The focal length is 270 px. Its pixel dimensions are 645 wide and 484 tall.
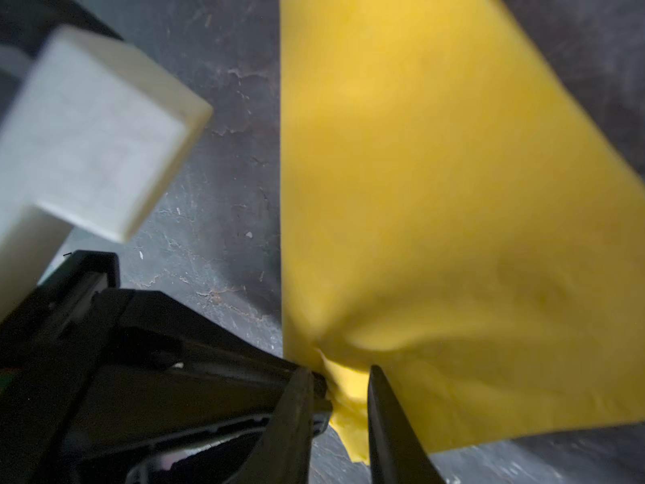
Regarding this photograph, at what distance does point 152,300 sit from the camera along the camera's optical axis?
101 millimetres

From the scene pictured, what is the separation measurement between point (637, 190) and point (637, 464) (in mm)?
63

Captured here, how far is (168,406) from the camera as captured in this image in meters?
0.078

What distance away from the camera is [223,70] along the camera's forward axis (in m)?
0.112

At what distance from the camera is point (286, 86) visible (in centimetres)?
9.2

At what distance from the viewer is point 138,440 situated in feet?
0.229

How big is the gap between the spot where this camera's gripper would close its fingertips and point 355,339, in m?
0.016

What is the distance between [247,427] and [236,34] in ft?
0.430

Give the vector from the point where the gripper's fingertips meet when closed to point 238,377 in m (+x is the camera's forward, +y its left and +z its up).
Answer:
(0.007, 0.036, 0.001)

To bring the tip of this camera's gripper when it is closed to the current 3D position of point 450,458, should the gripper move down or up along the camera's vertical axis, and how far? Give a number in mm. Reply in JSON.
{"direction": "down", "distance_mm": 27}

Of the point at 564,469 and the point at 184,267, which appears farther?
the point at 184,267

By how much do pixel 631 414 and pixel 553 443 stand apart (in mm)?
22

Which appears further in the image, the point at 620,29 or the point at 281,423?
the point at 281,423

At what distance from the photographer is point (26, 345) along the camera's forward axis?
3.08 inches

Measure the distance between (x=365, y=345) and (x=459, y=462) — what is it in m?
0.052

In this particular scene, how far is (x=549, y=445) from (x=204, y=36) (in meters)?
0.180

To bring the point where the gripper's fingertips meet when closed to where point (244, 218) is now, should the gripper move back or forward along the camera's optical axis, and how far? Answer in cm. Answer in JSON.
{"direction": "forward", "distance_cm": 3.9}

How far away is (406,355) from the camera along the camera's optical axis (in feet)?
0.290

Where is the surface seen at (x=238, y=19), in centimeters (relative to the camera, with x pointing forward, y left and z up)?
(9.9, 3.0, 7.6)

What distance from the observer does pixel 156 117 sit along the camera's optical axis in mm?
47

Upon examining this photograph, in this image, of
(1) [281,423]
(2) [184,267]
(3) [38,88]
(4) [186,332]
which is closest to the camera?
(3) [38,88]

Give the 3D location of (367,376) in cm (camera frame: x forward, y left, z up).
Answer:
(10.0, -1.7, -4.6)

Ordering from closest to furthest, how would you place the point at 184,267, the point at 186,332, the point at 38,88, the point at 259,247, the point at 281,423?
1. the point at 38,88
2. the point at 281,423
3. the point at 186,332
4. the point at 259,247
5. the point at 184,267

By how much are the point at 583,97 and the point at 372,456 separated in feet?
0.338

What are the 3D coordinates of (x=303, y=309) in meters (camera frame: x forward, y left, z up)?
(0.111, 0.007, -0.025)

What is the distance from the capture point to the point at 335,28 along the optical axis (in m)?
0.072

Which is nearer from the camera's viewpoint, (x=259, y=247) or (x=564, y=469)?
(x=564, y=469)
